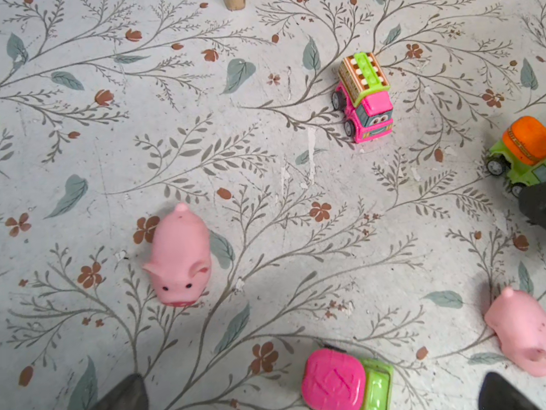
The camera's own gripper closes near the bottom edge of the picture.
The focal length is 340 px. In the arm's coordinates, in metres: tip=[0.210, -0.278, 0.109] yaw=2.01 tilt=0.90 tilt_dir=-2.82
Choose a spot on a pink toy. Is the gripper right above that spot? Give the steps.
Pink toy: at (333, 382)
Going straight down, the gripper lands at: (282, 380)
Offset right in the picture: about 0.021 m
Offset up in the picture: about 0.000 m
Picture right, in the arm's axes = (cos(yaw), sin(yaw)) = (cos(2.01), sin(2.01)) = (-0.425, 0.905)
Picture up, in the arm's axes = (-sin(yaw), cos(yaw)) = (-0.905, -0.425)
Move = offset right * picture right + offset up * picture up = 0.021 * (-0.425, 0.905) + 0.000 * (-0.905, -0.425) = (-0.009, 0.019) m
New position = tip + move = (0.210, -0.278) + (-0.009, 0.019) = (0.201, -0.259) m
Distance to move = sqrt((-0.009)^2 + 0.019^2) = 0.021 m
Lined up (within 0.02 m)? 0.021 >= 0.02, so no
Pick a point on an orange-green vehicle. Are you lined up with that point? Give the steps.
Orange-green vehicle: at (522, 156)
Going straight down, the gripper lands at: (282, 380)
Offset right in the picture: about 0.158 m
Offset up in the picture: about 0.128 m
Picture right, in the arm's axes = (cos(yaw), sin(yaw)) = (cos(2.01), sin(2.01)) = (-0.425, 0.905)
Picture up, in the arm's axes = (-sin(yaw), cos(yaw)) = (-0.905, -0.425)
Move = offset right * picture right + offset up * picture up = 0.158 * (-0.425, 0.905) + 0.128 * (-0.905, -0.425) = (-0.183, 0.089) m
New position = tip + move = (0.210, -0.278) + (-0.183, 0.089) = (0.027, -0.189) m
Distance to move = sqrt((-0.183)^2 + 0.089^2) = 0.203 m
Lined up (within 0.02 m)? 0.203 >= 0.02, so no
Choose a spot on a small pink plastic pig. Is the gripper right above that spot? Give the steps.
Small pink plastic pig: at (536, 341)
Going straight down, the gripper lands at: (282, 380)
Offset right in the picture: about 0.139 m
Offset up in the picture: about 0.018 m
Picture right, in the arm's axes = (cos(yaw), sin(yaw)) = (cos(2.01), sin(2.01)) = (-0.425, 0.905)
Picture up, in the arm's axes = (-sin(yaw), cos(yaw)) = (-0.905, -0.425)
Move = offset right * picture right + offset up * picture up = 0.139 * (-0.425, 0.905) + 0.018 * (-0.905, -0.425) = (-0.075, 0.118) m
New position = tip + move = (0.210, -0.278) + (-0.075, 0.118) = (0.135, -0.160) m
Distance to move = sqrt((-0.075)^2 + 0.118^2) = 0.140 m
Lined up (within 0.02 m)? 0.140 >= 0.02, so no
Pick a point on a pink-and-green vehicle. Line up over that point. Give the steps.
Pink-and-green vehicle: at (359, 96)
Going straight down, the gripper lands at: (282, 380)
Offset right in the picture: about 0.043 m
Offset up in the picture: about 0.157 m
Picture right, in the arm's axes = (cos(yaw), sin(yaw)) = (cos(2.01), sin(2.01)) = (-0.425, 0.905)
Picture up, in the arm's axes = (-sin(yaw), cos(yaw)) = (-0.905, -0.425)
Move = offset right * picture right + offset up * picture up = 0.043 * (-0.425, 0.905) + 0.157 * (-0.905, -0.425) = (-0.160, -0.028) m
New position = tip + move = (0.210, -0.278) + (-0.160, -0.028) = (0.050, -0.306) m
Distance to move = sqrt((-0.160)^2 + (-0.028)^2) = 0.162 m
Lined up to begin with (within 0.02 m)? 0.162 >= 0.02, so no
